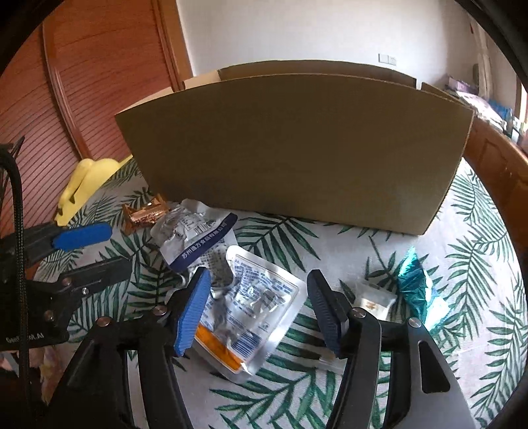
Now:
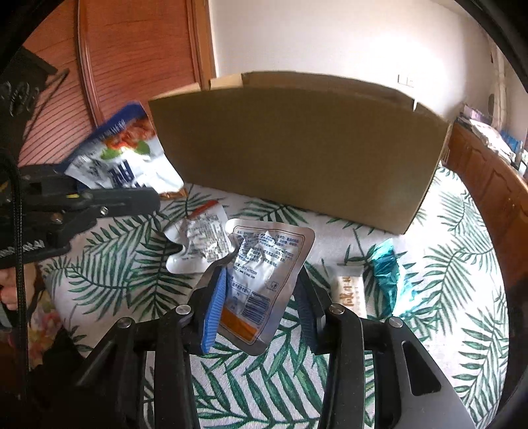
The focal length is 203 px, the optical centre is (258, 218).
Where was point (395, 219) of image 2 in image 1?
[413, 219]
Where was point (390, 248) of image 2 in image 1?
[414, 258]
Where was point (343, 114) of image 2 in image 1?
[353, 104]
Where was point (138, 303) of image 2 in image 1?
hidden
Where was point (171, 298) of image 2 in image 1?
hidden
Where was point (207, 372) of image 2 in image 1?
[229, 424]
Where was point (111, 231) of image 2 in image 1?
hidden
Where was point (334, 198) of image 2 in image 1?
[345, 205]
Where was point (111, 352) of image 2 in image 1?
on the gripper
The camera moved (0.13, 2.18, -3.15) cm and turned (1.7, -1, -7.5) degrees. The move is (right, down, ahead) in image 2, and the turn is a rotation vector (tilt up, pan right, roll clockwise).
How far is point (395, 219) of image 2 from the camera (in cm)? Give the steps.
Same point in image 1: (413, 219)
Lens distortion: too large to triangulate
Depth ~ 16.2 cm
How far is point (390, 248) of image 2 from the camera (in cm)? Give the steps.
Same point in image 1: (414, 258)
Lens distortion: too large to triangulate
Depth ~ 14.3 cm
